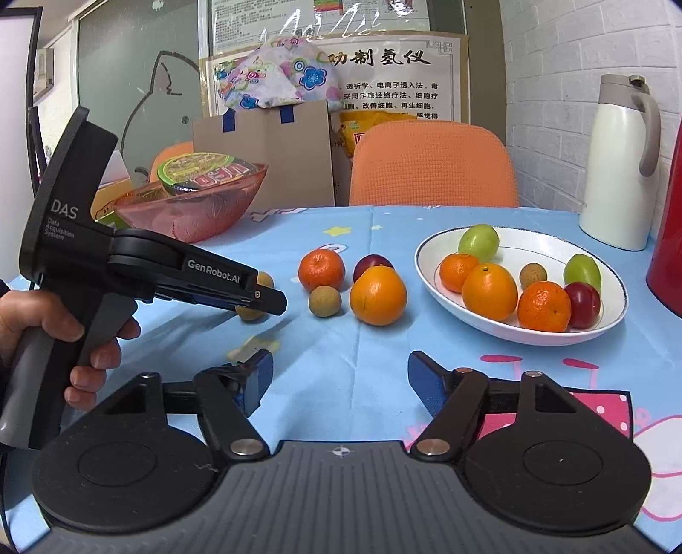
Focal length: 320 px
point (554, 402) depth (from camera) = 2.8 in.
point (133, 267) z-depth = 4.9 in.
depth to point (286, 48) = 31.9 in.
point (448, 155) depth from viewpoint = 23.0 in.
camera range to point (555, 103) = 22.3 in.
deeper of point (493, 105) and point (121, 270) = Point (493, 105).
point (555, 103) to point (286, 48) straight line = 31.5 in.
